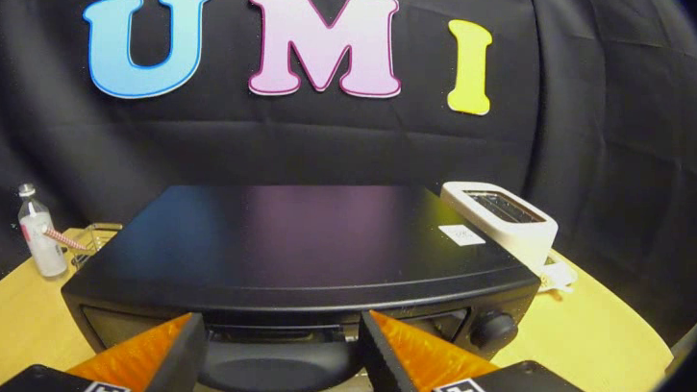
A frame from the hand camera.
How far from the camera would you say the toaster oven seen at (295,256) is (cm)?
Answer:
20.6 cm.
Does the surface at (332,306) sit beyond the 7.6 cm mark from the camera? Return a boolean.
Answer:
True
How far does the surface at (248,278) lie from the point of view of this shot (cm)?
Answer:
17.4 cm.
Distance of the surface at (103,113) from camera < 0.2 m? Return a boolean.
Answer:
False
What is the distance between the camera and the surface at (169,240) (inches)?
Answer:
8.1 in.
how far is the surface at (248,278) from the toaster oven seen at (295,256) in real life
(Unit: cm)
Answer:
4.1 cm.
